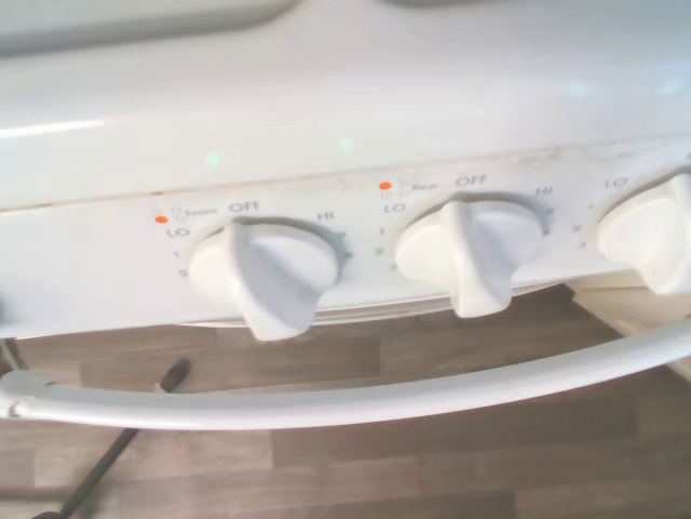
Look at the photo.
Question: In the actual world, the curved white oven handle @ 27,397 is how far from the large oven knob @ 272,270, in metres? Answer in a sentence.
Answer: I'd say 0.176 metres.

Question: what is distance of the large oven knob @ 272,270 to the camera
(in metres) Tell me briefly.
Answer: Looks like 0.209 metres.

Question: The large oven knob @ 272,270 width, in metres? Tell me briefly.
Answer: 0.032 metres or so.

